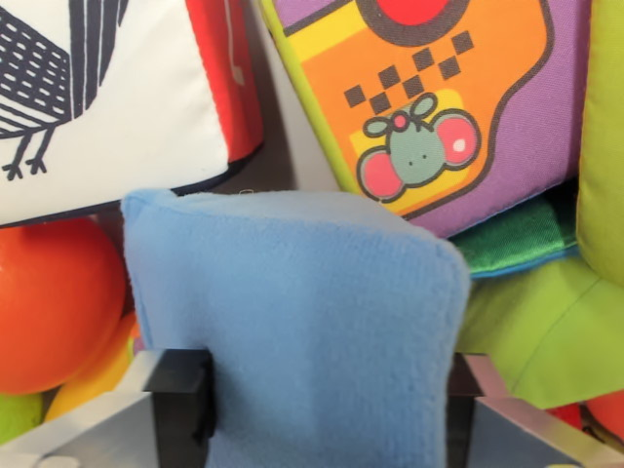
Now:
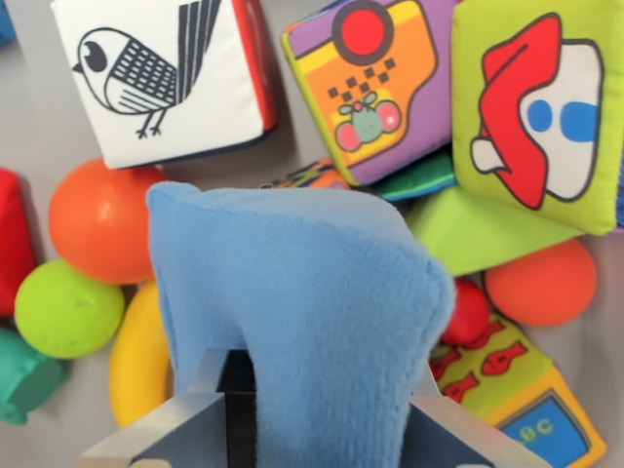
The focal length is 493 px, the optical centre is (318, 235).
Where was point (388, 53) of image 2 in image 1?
[460, 22]
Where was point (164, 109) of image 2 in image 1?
[50, 128]
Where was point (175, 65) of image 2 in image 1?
[67, 48]
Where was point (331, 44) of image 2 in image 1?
[351, 5]
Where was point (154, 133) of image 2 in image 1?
[35, 169]
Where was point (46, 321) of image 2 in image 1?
out of view
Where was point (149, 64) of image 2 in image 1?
[20, 48]
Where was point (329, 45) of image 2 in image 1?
[348, 7]
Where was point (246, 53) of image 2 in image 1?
[196, 25]
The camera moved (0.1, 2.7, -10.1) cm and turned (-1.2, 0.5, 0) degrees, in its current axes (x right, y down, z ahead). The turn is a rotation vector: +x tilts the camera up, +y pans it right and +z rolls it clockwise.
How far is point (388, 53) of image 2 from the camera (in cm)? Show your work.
In image 1: (460, 22)
Lens distortion: small
Corrected for the turn = (460, 22) rotated by (1.2, -0.5, 0) degrees = (457, 10)
Shift in x = 457 - 388 = 69 px
Pixels from centre = 457 - 318 = 139 px
Depth = (focal length · move right - pixels from centre · move ahead) / shift = (493 · 0.1 - 139 · (-10.1)) / 69 = (49.3 - (-1403.9)) / 69 = 1453.2 / 69 = 21.1 cm
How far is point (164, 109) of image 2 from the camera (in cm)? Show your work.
In image 1: (50, 128)
Lens distortion: small
Corrected for the turn = (50, 128) rotated by (1.2, -0.5, 0) degrees = (43, 117)
Shift in x = 43 - 164 = -121 px
Pixels from centre = 43 - 318 = -275 px
Depth = (focal length · move right - pixels from centre · move ahead) / shift = (493 · 0.1 - (-275) · (-10.1)) / (-121) = (49.3 - 2777.5) / (-121) = -2728.2 / (-121) = 22.5 cm
